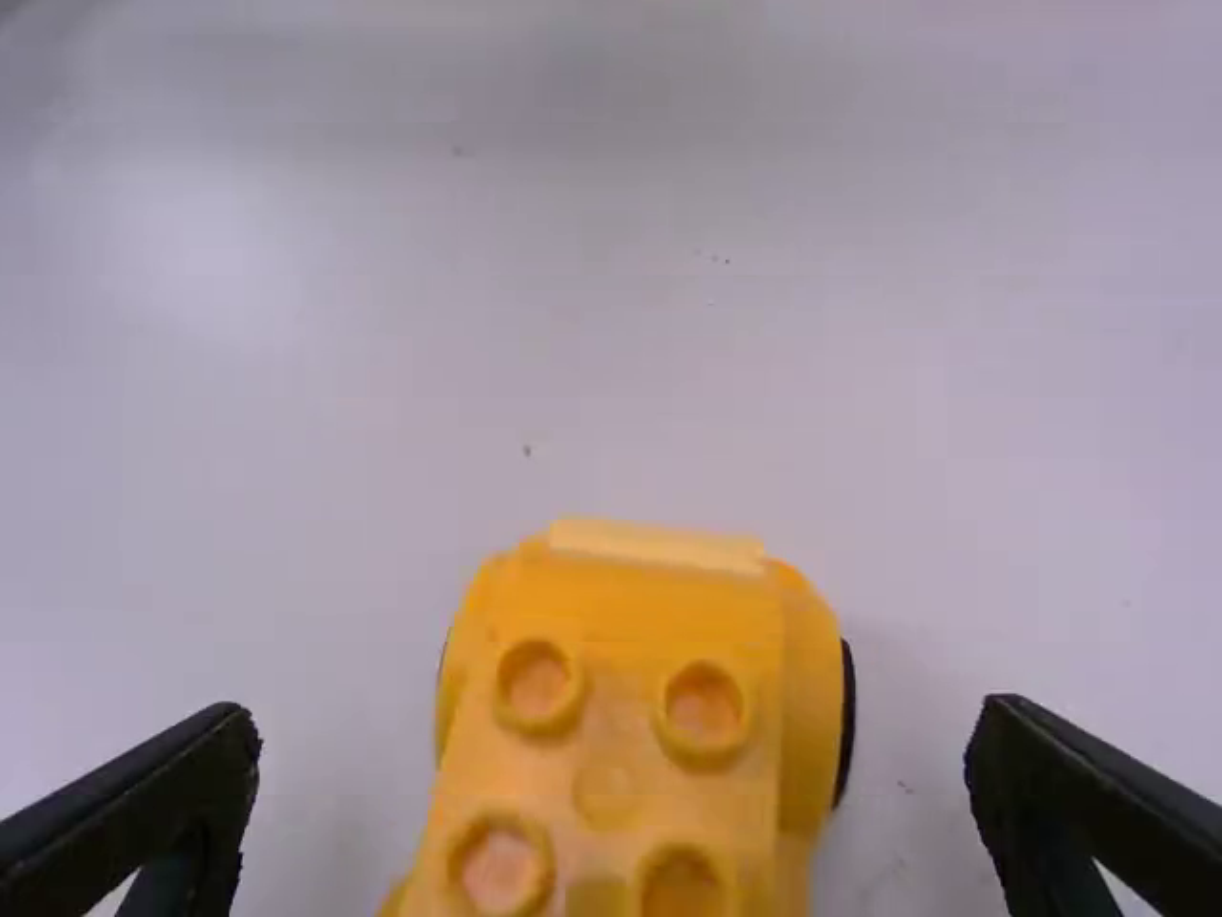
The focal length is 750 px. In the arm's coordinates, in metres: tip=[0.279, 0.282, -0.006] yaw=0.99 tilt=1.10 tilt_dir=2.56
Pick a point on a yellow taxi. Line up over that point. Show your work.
Yellow taxi: pixel (623, 660)
Going straight down, the gripper lands at: (618, 742)
Gap right in the picture: about 0.001 m
Gap up in the picture: about 0.003 m
Picture right, in the arm's axes = (cos(yaw), sin(yaw)) = (cos(0.99), sin(0.99)) = (0.549, 0.836)
Picture up, in the arm's axes = (-sin(yaw), cos(yaw)) = (-0.836, 0.549)
Move = gap right * picture right + gap up * picture up = 0.001 * (0.549, 0.836) + 0.003 * (-0.836, 0.549) = (-0.002, 0.002) m
New position = tip + move = (0.279, 0.282) + (-0.002, 0.002) = (0.277, 0.284) m
Distance to move = sqrt((-0.002)^2 + 0.002^2) = 0.003 m
Lined up before the move (within 0.02 m)? 0.003 < 0.02, so yes
